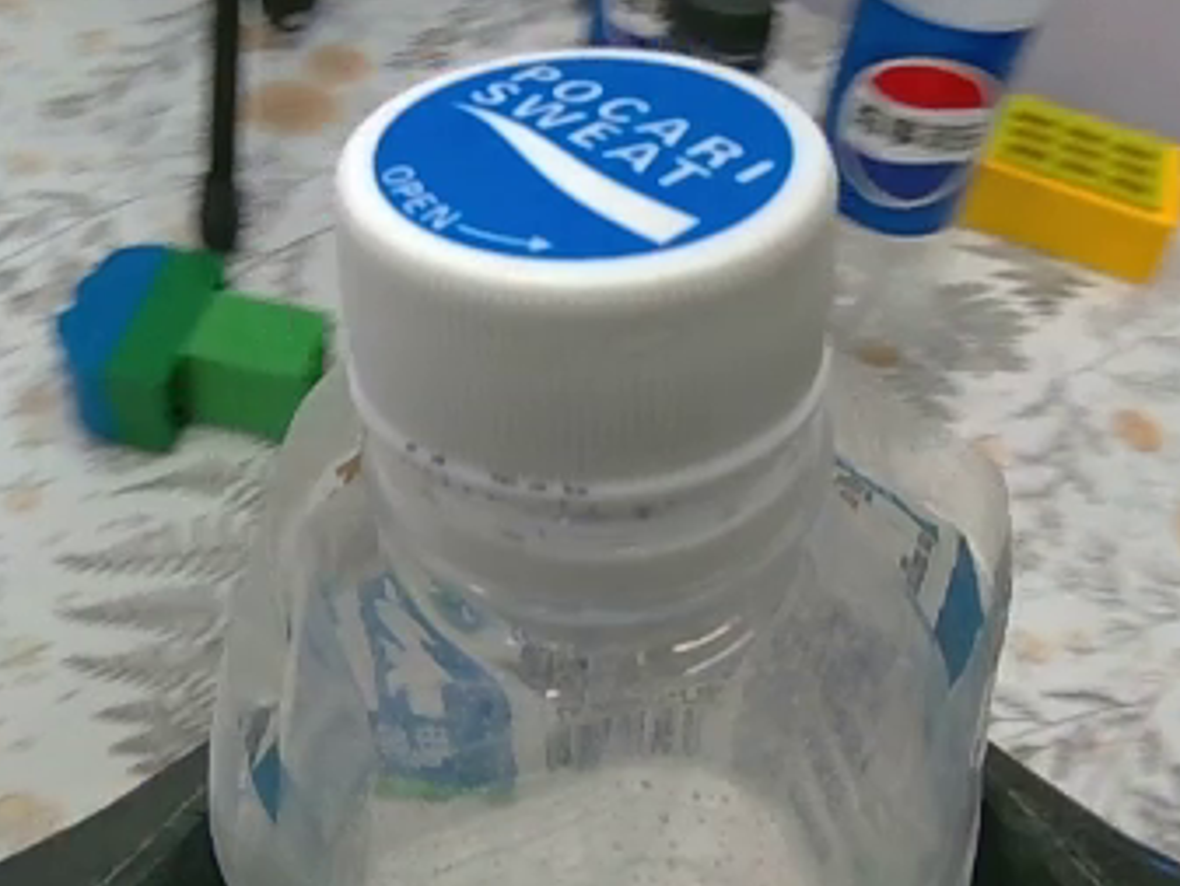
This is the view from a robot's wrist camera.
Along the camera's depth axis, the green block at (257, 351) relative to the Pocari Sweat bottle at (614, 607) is farther.
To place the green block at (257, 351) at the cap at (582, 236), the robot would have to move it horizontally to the right in the image.
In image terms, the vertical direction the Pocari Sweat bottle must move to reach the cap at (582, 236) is up.
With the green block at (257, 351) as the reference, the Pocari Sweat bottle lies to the right in the picture.
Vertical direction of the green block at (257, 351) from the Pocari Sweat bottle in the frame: up
